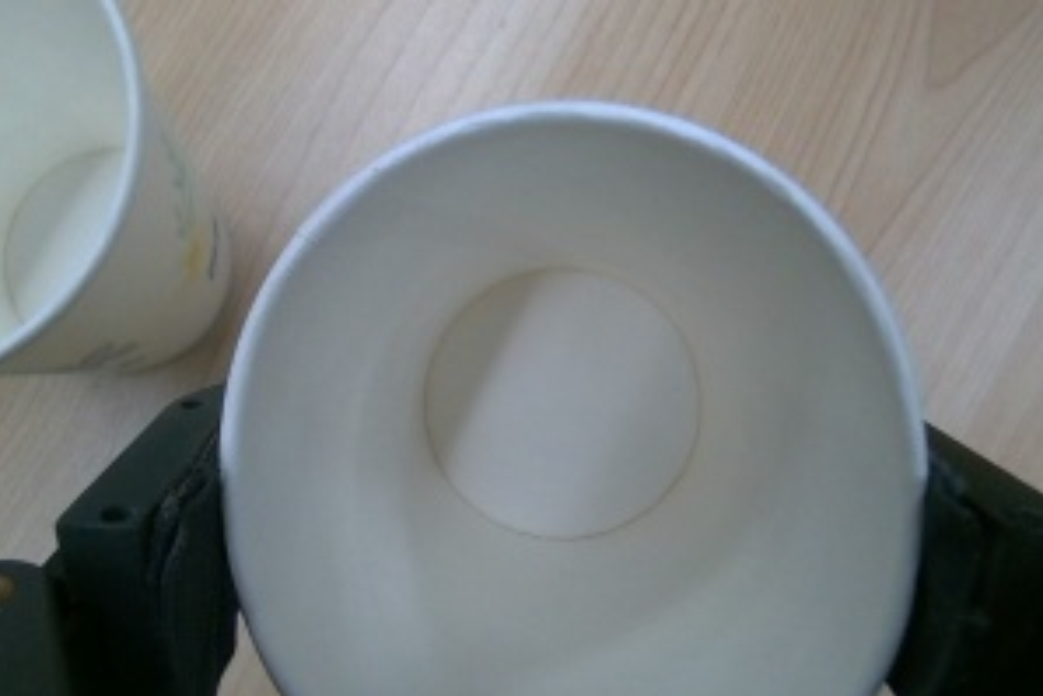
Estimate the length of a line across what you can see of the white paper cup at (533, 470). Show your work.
True span ≈ 7.2 cm
Edges: (225, 470), (922, 470)
Span in pixels = 922 − 225 = 697 px
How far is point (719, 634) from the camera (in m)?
0.09
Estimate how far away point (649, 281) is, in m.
0.11
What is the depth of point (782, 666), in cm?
8.4
